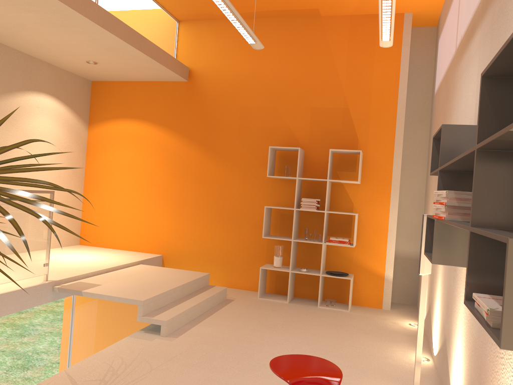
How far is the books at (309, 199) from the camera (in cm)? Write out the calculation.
Edges: (301, 199), (320, 199)
Actual size ~ 25.0 cm
Size in pixels = 320 - 301 = 19 px
Focal length ~ 440 px
Distance from the camera = focal length * actual size / size in pixels = 440 * 25.0 / 19 = 578.9 cm
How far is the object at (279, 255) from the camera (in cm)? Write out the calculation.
Edges: (279, 245), (277, 267)
Actual size ~ 29.4 cm
Size in pixels = sqrt((279 - 277)**2 + (267 - 245)**2) = 22 px
Distance from the camera = focal length * actual size / size in pixels = 440 * 29.4 / 22 = 588.0 cm
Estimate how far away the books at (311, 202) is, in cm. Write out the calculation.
Edges: (301, 201), (319, 202)
Actual size ~ 23.1 cm
Size in pixels = sqrt((319 - 301)**2 + (202 - 201)**2) = 18 px
Distance from the camera = focal length * actual size / size in pixels = 440 * 23.1 / 18 = 564.7 cm
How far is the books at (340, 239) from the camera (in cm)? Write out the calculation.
Edges: (329, 238), (349, 239)
Actual size ~ 24.5 cm
Size in pixels = sqrt((349 - 329)**2 + (239 - 238)**2) = 20 px
Distance from the camera = focal length * actual size / size in pixels = 440 * 24.5 / 20 = 539.0 cm
